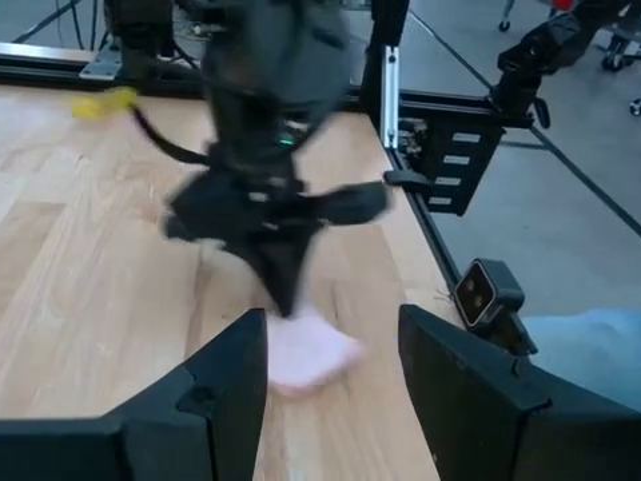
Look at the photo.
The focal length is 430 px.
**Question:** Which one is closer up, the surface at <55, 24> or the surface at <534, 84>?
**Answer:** The surface at <534, 84>.

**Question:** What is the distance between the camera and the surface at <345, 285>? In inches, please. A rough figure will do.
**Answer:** About 15 inches.

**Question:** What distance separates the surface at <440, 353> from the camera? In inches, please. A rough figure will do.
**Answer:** About 3 inches.

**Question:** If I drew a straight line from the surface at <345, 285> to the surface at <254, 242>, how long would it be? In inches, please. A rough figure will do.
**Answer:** About 5 inches.

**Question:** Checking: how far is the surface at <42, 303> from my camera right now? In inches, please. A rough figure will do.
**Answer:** About 13 inches.

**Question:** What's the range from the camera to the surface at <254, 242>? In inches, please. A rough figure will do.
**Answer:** About 12 inches.

